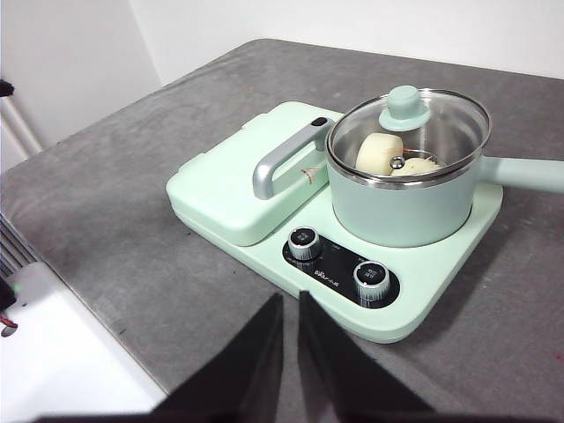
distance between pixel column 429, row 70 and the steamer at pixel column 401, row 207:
54 centimetres
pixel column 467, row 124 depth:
39 centimetres
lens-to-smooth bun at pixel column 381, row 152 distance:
42 centimetres
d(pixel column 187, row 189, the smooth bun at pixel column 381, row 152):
24 centimetres
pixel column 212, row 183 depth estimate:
49 centimetres
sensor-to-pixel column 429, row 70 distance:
80 centimetres
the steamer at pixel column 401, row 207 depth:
37 centimetres
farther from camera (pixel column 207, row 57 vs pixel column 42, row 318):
Pixel column 207, row 57
